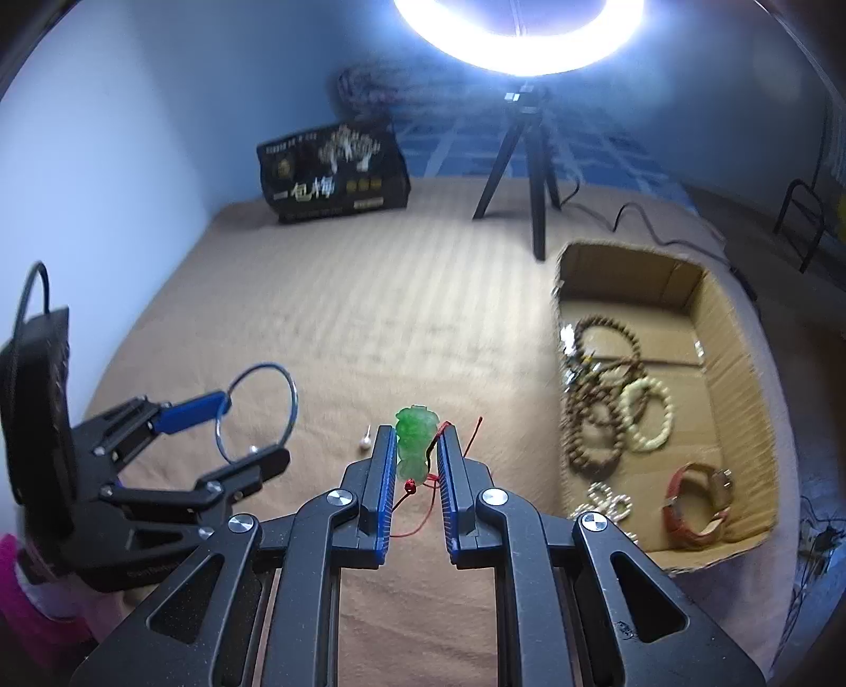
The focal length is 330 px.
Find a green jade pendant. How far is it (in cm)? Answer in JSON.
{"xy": [415, 438], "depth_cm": 12.2}
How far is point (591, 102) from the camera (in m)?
0.990
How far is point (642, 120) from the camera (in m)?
0.951
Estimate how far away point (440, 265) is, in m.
0.368
